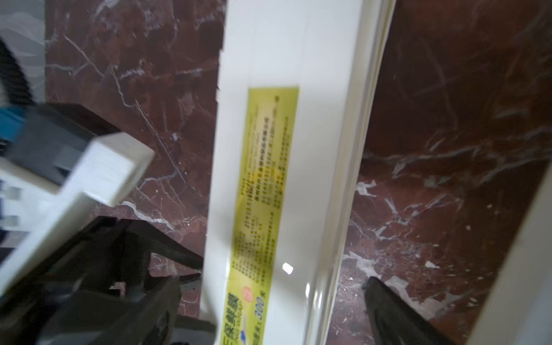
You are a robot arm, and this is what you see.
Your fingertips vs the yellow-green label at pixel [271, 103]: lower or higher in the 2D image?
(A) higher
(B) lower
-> B
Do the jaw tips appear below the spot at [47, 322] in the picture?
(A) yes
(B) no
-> B
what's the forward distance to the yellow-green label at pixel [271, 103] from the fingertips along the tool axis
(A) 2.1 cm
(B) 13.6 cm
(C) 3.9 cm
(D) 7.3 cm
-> C
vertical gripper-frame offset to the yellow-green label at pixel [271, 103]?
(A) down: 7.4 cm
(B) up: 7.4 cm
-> B
